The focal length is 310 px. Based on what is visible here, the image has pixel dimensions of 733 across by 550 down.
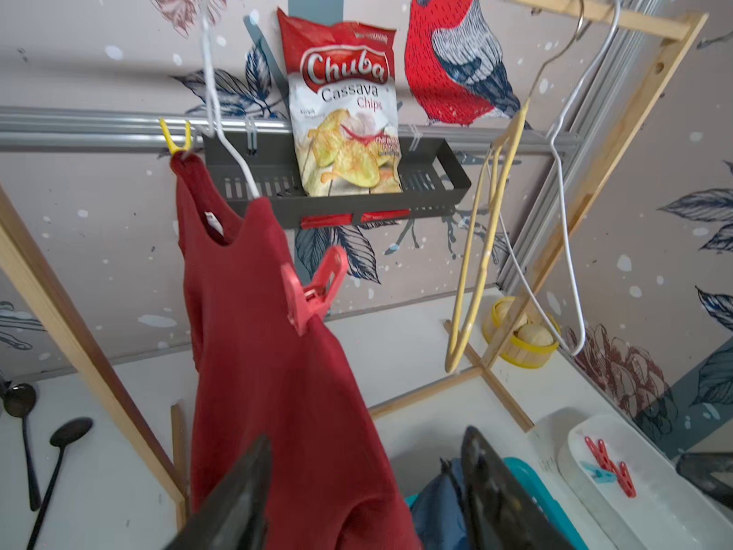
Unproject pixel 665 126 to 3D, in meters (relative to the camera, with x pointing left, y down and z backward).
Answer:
(-0.575, -0.268, -0.599)

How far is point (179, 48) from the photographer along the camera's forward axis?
0.400 meters

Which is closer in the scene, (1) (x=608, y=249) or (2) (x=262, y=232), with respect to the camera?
(2) (x=262, y=232)

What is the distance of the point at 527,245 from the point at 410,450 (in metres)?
0.641

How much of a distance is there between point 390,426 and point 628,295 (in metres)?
0.594

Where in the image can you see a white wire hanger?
(228, 143)

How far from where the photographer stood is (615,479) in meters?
0.564

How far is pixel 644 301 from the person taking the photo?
674 mm

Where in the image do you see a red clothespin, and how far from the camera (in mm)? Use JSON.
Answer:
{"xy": [314, 290], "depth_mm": 140}

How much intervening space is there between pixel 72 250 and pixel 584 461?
0.953 metres

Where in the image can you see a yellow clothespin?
(175, 148)

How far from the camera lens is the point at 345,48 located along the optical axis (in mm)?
440

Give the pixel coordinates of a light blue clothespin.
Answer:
(593, 470)

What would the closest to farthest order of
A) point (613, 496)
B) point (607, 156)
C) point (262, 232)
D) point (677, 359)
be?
point (262, 232), point (607, 156), point (613, 496), point (677, 359)

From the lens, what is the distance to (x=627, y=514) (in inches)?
20.83

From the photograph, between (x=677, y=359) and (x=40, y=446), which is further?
(x=677, y=359)

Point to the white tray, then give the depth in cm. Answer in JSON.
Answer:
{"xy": [637, 505], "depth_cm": 54.2}

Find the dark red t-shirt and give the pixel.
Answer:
[266,356]

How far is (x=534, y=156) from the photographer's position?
0.767 metres

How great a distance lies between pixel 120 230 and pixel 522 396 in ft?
2.704

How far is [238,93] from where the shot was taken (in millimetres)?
457

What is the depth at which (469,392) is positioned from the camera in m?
0.662

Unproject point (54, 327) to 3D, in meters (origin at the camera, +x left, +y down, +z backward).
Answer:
(0.216, 0.034, -0.211)
